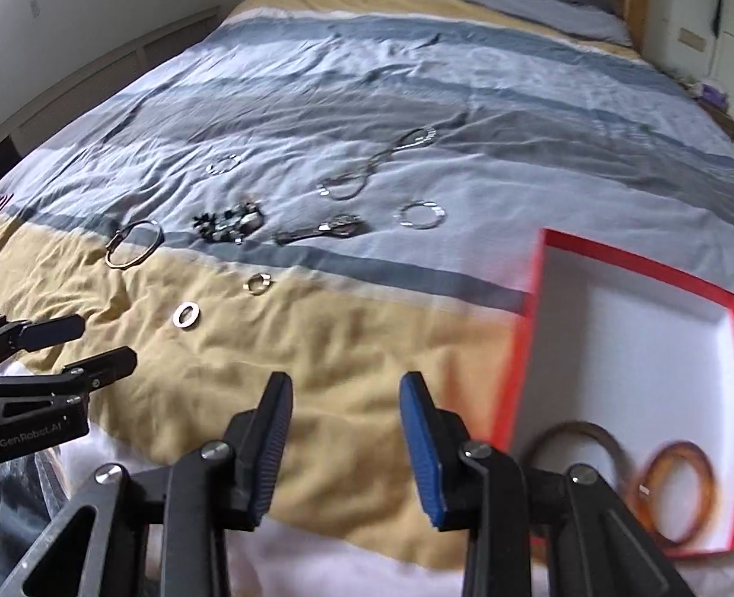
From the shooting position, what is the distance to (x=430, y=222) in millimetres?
307

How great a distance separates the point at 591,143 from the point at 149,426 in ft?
1.863

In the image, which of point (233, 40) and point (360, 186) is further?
point (233, 40)

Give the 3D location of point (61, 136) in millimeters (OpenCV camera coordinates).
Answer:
(-712, -375, 565)

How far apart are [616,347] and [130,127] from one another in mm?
772

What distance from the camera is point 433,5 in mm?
984

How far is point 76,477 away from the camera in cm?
16.2

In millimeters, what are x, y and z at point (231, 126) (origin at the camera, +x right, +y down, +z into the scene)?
(-191, -244, 452)

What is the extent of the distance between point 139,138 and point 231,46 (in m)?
0.614

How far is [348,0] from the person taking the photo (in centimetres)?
105.3

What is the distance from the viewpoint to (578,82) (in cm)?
56.3

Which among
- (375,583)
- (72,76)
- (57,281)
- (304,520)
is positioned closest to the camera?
(375,583)

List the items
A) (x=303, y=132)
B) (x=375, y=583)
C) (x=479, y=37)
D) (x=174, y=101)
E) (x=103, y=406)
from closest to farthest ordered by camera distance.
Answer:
(x=375, y=583), (x=103, y=406), (x=303, y=132), (x=174, y=101), (x=479, y=37)

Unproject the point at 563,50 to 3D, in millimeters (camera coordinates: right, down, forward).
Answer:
(578, -699, 752)

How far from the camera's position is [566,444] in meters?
0.188

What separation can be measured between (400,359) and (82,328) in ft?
0.748

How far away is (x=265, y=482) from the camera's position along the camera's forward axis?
0.075 metres

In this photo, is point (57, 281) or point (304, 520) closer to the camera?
point (304, 520)

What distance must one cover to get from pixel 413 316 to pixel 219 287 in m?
0.150

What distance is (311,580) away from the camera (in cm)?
14.7

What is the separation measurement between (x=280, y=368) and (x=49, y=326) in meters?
0.168

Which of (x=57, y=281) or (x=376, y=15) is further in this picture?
(x=376, y=15)

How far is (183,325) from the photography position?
248 millimetres
